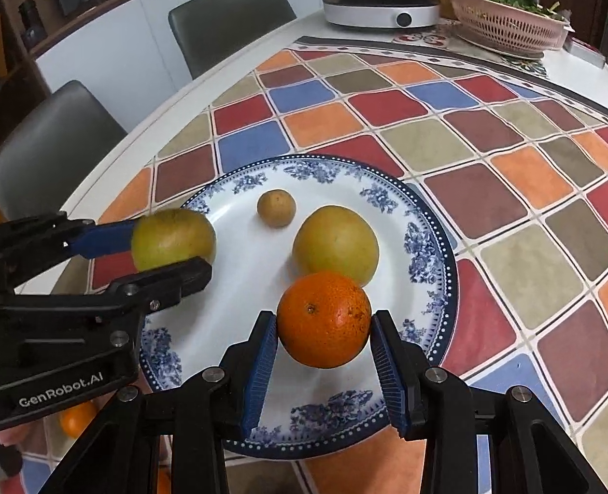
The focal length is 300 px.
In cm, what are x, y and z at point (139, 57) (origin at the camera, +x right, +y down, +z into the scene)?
(-53.7, -59.3, 70.1)

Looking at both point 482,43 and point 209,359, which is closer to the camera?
point 209,359

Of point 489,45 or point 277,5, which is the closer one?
point 489,45

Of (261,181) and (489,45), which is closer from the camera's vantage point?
(261,181)

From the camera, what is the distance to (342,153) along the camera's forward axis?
0.255m

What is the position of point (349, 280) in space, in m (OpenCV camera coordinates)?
(0.018, 0.013, 0.117)

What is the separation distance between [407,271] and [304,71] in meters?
0.341

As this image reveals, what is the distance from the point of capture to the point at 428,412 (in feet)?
0.207

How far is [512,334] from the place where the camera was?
0.470ft

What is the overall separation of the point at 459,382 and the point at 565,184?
0.840ft

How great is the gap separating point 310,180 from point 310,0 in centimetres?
162.5

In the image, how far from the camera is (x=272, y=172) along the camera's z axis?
0.783 feet

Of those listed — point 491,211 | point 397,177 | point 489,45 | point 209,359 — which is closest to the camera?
point 209,359

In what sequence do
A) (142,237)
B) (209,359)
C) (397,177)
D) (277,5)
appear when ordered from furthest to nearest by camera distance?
(277,5) → (397,177) → (209,359) → (142,237)

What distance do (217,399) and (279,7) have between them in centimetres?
92.7

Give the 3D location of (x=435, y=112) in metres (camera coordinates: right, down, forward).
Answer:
(0.139, -0.144, 0.272)

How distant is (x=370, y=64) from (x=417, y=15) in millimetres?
195

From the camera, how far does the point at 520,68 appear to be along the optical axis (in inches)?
13.03

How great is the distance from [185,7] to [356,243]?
75.0 cm

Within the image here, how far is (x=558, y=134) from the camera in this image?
0.230m

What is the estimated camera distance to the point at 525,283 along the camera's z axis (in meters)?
0.158

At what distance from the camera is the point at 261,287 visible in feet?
0.630

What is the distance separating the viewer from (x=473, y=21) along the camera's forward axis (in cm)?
33.2
